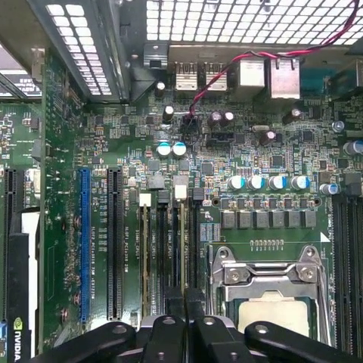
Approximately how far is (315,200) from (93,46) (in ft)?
0.53

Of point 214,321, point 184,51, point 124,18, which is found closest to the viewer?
point 214,321

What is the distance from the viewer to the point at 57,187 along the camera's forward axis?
0.418 feet

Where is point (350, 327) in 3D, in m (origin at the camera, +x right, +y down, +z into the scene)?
(0.107, 0.092, 0.193)

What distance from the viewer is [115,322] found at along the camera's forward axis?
3.84 inches

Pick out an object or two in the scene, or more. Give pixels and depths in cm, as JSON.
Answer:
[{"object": "square metal CPU socket", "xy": [267, 291], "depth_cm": 18.6}, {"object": "green motherboard", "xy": [121, 150], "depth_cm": 18.8}]

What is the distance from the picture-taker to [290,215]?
18.9cm

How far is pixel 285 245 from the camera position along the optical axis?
19.4 cm

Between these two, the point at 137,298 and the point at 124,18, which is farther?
the point at 137,298

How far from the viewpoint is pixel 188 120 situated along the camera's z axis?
176 mm

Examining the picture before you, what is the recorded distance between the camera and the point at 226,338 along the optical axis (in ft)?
0.29

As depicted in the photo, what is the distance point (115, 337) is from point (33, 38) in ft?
0.36

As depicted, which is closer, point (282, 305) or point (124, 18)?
point (124, 18)

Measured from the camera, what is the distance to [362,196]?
188 mm

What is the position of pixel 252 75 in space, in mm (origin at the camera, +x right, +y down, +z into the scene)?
(40, -59, 170)

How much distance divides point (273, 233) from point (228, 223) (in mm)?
32

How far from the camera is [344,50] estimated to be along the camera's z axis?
0.17m

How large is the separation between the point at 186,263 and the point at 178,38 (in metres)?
0.13
